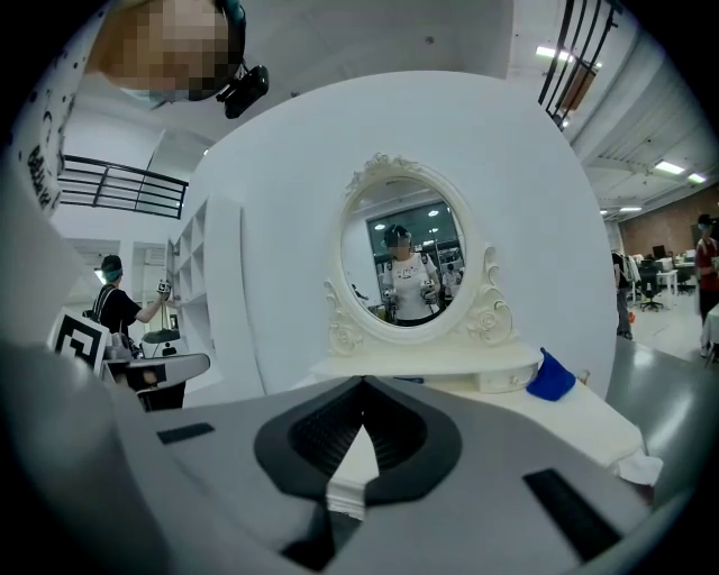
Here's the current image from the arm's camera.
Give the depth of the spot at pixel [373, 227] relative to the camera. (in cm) 63.0 cm
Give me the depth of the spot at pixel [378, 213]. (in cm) 61.9 cm
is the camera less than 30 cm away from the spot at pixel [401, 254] no
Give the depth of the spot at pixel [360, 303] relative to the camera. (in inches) 25.3 in
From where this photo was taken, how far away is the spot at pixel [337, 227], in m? 0.656 m
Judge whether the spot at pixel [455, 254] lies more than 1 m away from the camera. no
